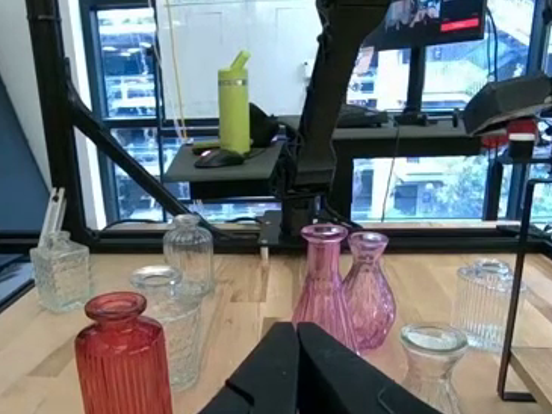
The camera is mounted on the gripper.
- How far are the gripper fingertips from the ribbed pink vase near (321,308)?
- About 11.0 inches.
- How far ahead of your fingertips is the red vase near (118,346), counting only the way the gripper faces?
- About 5.6 inches.
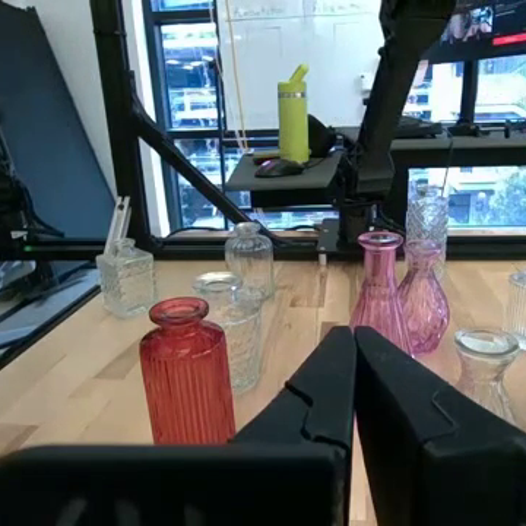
- How far are the gripper fingertips from the ribbed pink vase near (425,309)?
- About 14.8 inches.
- How far ahead of your fingertips is the wooden board near (65,396), counting only the way the gripper faces?
- About 10.3 inches.
